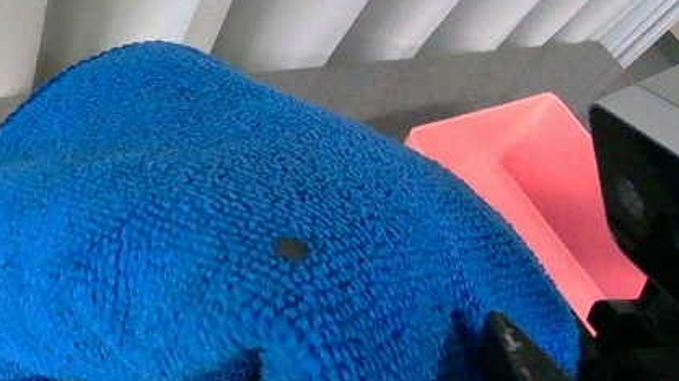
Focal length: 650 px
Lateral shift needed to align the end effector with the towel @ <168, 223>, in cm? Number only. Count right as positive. -3.0
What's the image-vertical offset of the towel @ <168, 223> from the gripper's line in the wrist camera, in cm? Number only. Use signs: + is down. -2.4
